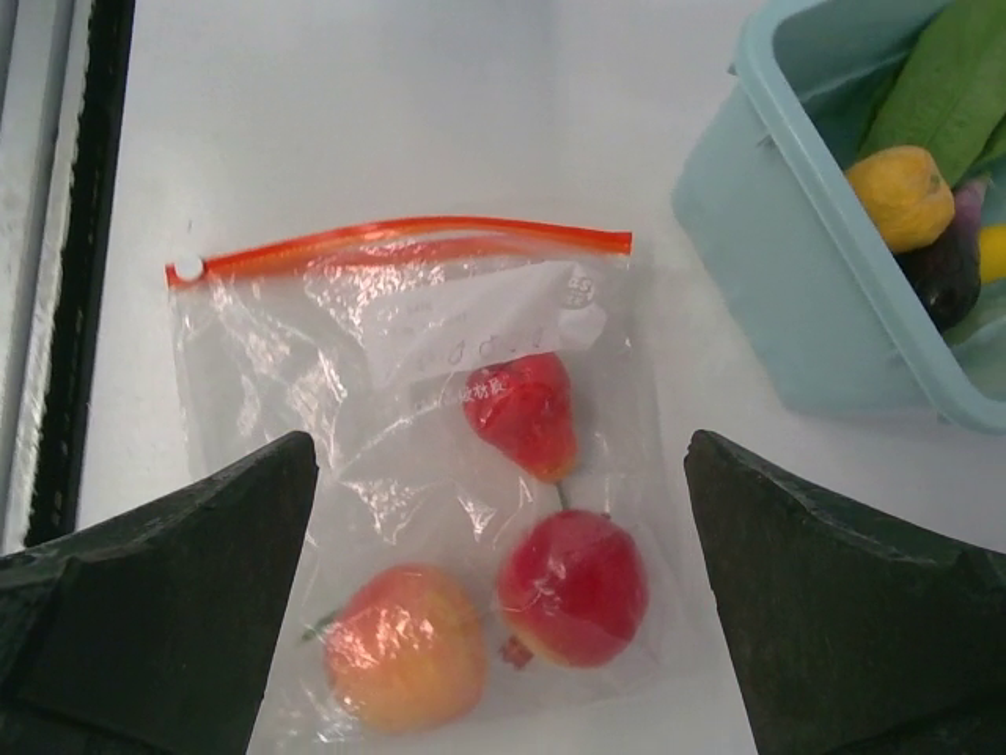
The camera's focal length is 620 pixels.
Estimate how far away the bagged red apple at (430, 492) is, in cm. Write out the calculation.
Physical size ≈ 25.0 cm
Opposite edges: (393, 220), (462, 722)
Size in the image = √((462 - 393)² + (722 - 220)²) = 507 px
Distance = focal length · physical size / size in the image = 620 · 25.0 / 507 = 30.6 cm
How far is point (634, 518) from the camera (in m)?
0.364
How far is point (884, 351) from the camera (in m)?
0.275
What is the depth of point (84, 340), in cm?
33.4
